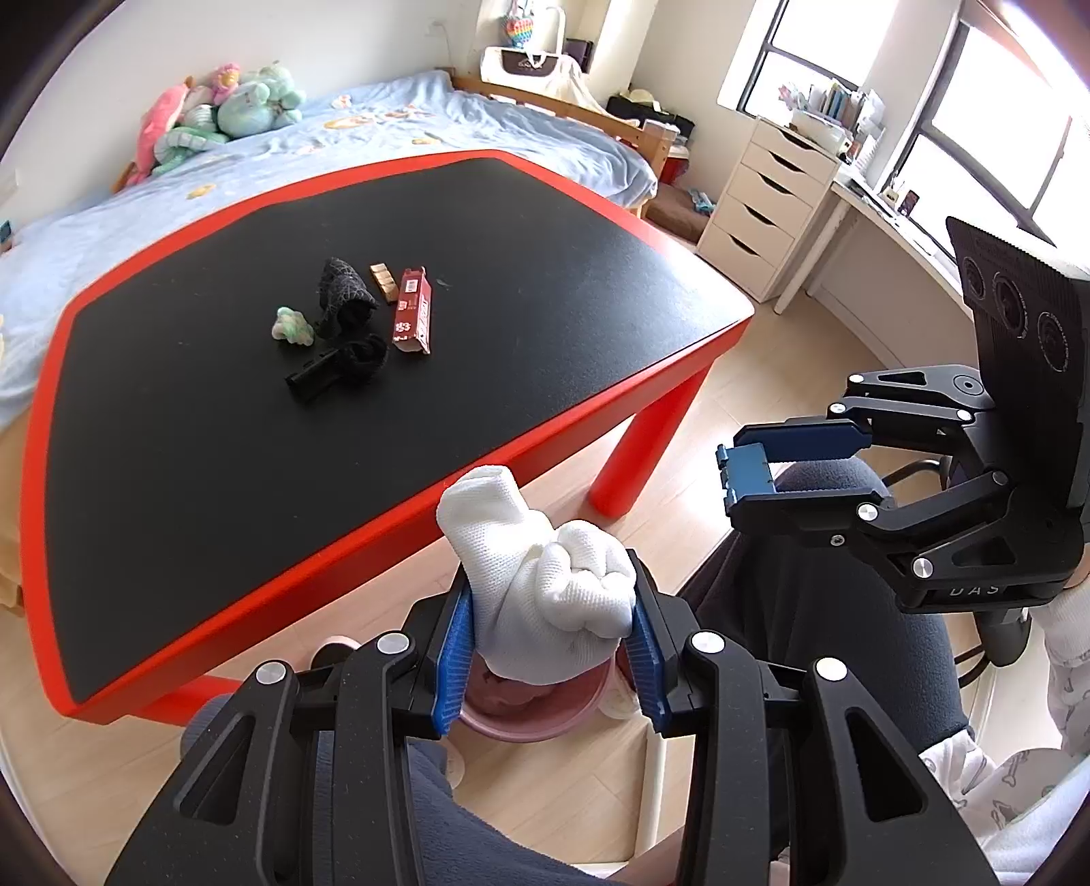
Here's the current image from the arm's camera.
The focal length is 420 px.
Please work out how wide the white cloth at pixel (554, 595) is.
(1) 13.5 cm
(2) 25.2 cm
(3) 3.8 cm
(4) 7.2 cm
3
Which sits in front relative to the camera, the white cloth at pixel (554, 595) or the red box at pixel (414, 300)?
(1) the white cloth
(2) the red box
1
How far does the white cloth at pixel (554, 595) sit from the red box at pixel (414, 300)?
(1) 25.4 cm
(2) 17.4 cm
1
